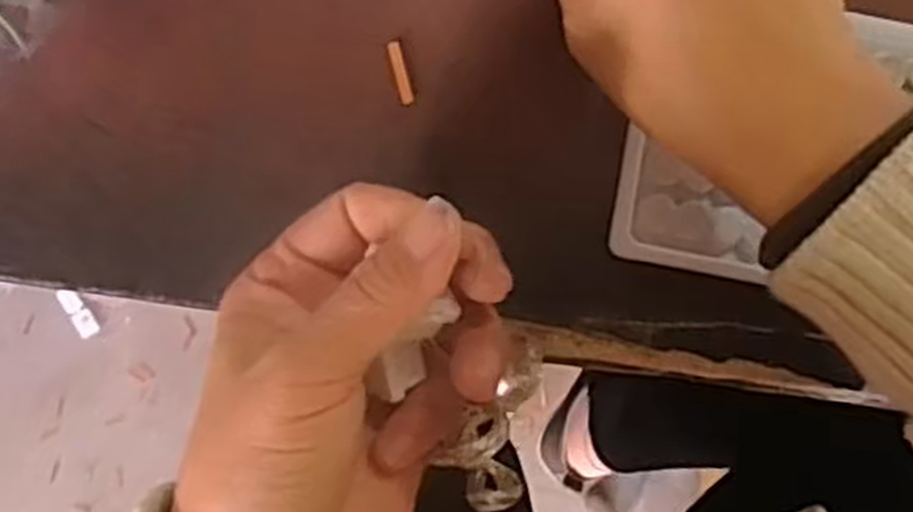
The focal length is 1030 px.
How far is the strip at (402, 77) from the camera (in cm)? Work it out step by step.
Opposite edges: (391, 41), (409, 107)
True size ≈ 2.4 cm
Size in the image = √((409 - 391)² + (107 - 41)²) = 68 px
Depth = focal length × true size / size in the image = 1030 × 2.4 / 68 = 36.4 cm
